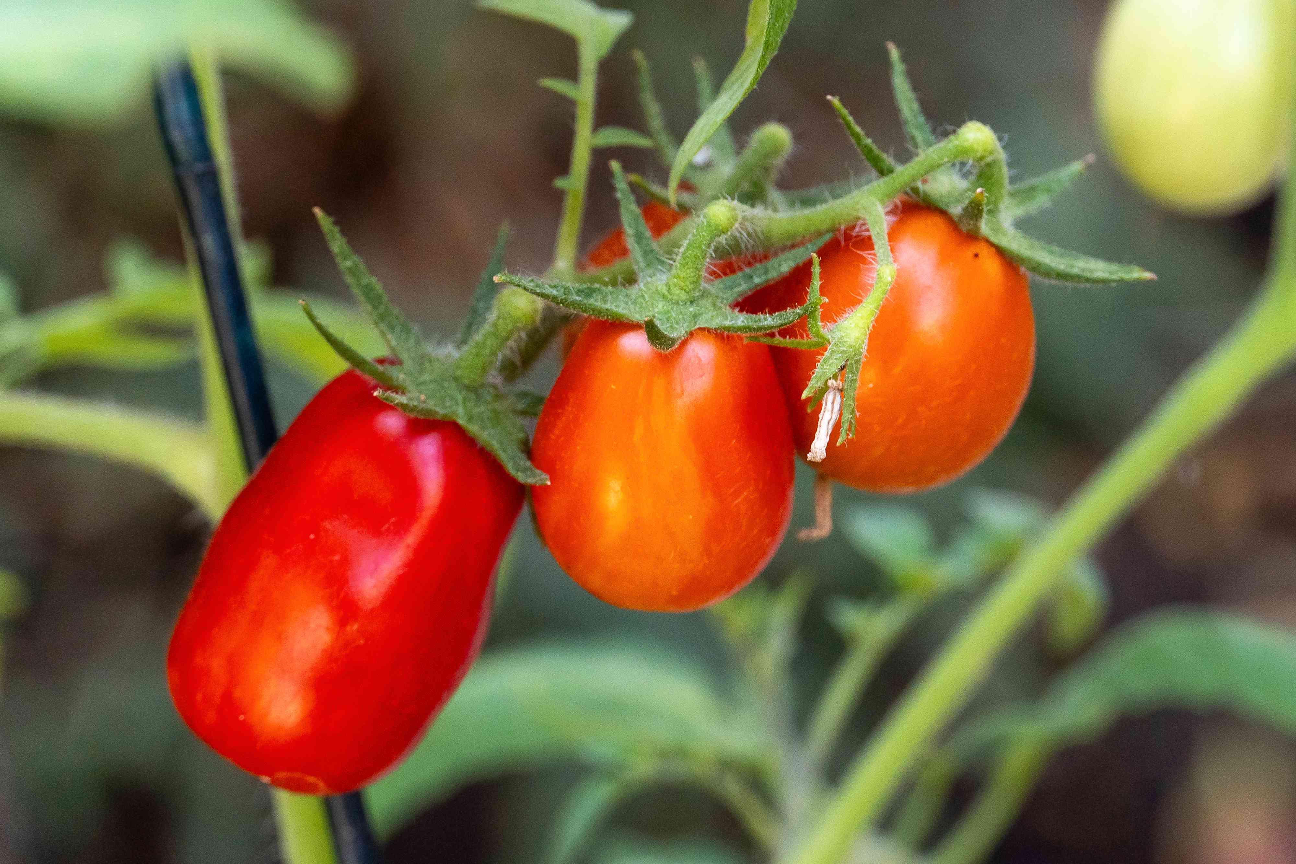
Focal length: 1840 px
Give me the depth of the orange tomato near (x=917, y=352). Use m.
0.230 m
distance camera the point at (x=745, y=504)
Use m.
0.228 m
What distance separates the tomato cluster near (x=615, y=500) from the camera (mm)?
225 mm
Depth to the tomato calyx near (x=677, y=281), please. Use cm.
21.8 cm
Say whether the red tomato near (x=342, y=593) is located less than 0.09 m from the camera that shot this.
no
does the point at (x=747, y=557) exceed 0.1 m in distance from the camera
yes
